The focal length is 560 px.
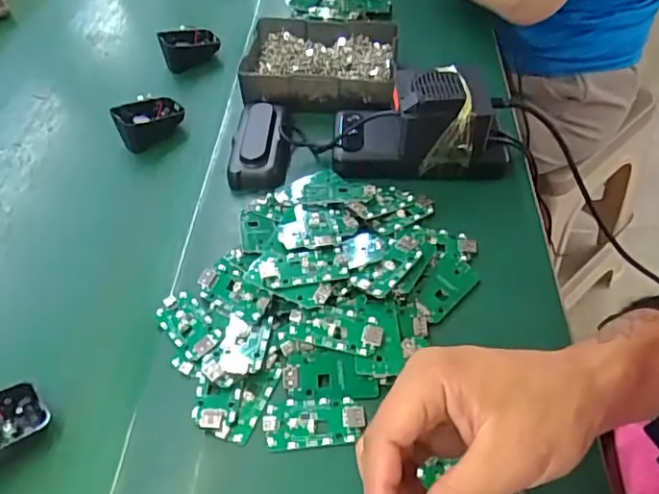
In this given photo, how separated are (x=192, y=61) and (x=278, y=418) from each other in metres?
0.453

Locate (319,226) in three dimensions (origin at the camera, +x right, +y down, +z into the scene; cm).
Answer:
(-0.9, -1.7, 45.5)

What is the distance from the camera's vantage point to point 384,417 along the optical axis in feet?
0.856

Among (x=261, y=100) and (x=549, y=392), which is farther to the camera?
(x=261, y=100)

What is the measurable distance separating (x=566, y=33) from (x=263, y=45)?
392 mm

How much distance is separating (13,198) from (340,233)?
329 mm

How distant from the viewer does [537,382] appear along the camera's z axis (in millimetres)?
264

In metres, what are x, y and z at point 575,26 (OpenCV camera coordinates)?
(0.313, -0.282, 0.712)

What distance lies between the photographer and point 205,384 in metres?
0.385

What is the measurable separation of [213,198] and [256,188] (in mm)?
44

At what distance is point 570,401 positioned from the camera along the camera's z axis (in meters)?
0.264

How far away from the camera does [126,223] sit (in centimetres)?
53.9

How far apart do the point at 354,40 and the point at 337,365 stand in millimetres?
387

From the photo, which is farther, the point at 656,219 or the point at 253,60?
the point at 656,219

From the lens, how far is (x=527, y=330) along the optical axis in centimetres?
43.1

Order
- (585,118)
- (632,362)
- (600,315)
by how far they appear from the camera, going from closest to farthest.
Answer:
1. (632,362)
2. (585,118)
3. (600,315)

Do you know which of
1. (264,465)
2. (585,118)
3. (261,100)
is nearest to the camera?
(264,465)

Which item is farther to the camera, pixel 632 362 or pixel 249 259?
pixel 249 259

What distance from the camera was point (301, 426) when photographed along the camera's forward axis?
1.229 ft

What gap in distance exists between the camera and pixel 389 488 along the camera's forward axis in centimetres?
25.1

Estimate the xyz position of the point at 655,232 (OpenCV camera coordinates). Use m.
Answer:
(0.772, -0.039, 1.373)

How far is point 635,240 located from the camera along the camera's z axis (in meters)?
1.379

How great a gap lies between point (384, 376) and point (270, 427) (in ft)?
0.268
